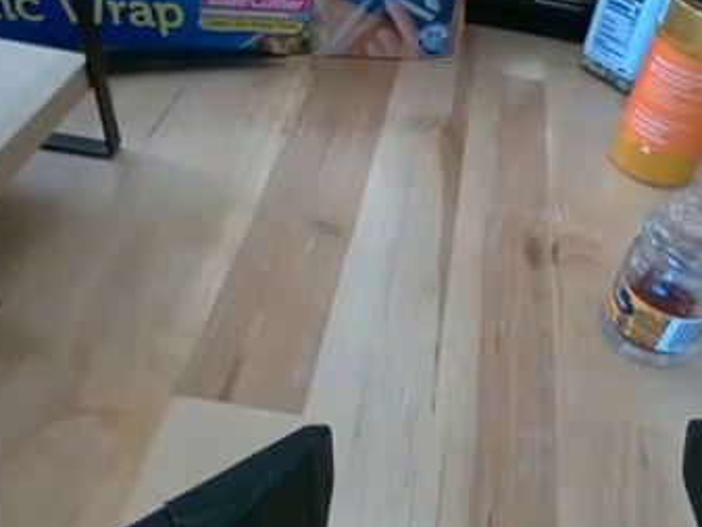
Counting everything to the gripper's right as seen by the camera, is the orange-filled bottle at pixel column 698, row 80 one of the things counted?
Yes

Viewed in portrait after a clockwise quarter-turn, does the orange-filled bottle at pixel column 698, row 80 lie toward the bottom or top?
Bottom

